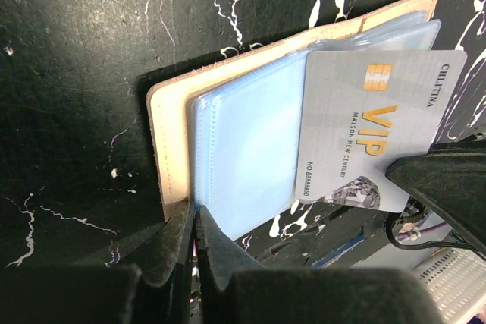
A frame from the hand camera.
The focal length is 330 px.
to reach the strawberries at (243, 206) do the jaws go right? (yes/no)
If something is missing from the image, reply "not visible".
not visible

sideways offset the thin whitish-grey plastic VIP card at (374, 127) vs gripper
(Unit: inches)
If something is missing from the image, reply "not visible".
right: 3.1in

